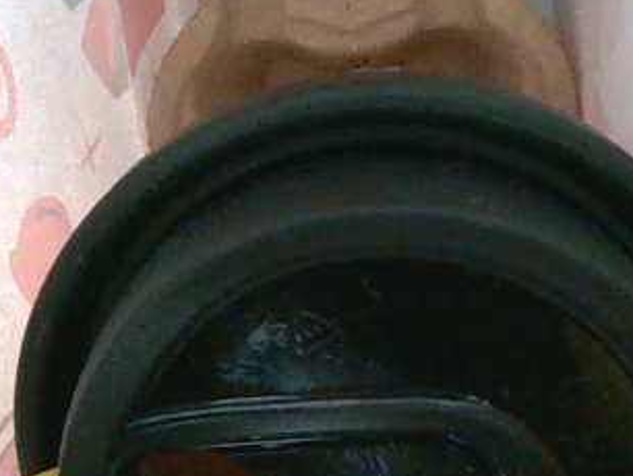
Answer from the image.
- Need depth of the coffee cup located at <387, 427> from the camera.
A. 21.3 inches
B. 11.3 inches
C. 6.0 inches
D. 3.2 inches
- D
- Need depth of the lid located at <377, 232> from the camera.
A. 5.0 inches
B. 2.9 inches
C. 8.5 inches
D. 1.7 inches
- B
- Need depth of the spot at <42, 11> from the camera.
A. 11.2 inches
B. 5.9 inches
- B
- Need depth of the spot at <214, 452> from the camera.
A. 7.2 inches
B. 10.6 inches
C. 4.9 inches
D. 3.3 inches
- D
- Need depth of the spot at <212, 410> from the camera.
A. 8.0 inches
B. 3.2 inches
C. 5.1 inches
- B
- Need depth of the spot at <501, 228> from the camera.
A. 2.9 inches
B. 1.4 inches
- A
